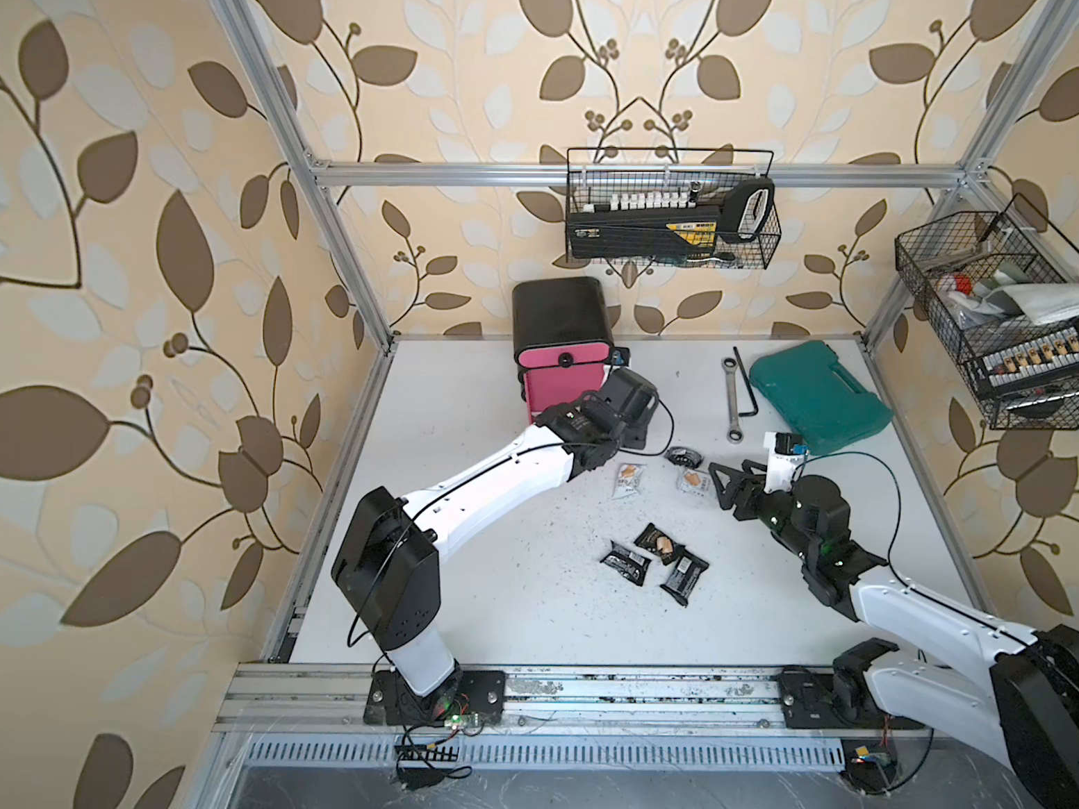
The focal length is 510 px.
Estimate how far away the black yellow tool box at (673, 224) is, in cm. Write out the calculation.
Edge pixels: (669, 191), (677, 257)
Real size ≈ 10.9 cm
Size in pixels = √((677 - 669)² + (257 - 191)²) = 66 px
Distance = focal length · real size / size in pixels = 510 · 10.9 / 66 = 84.2 cm
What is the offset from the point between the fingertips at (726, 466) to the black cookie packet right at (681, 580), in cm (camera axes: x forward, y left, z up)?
0.0, 7.5, -19.2
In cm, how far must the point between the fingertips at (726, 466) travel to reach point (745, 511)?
11.0
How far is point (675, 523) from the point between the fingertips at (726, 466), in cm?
16.1
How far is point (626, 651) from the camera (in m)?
0.80
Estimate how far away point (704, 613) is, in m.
0.84
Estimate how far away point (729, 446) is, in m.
1.04
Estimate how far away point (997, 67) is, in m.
0.81
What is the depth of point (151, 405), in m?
0.63
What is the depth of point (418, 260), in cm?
109.9
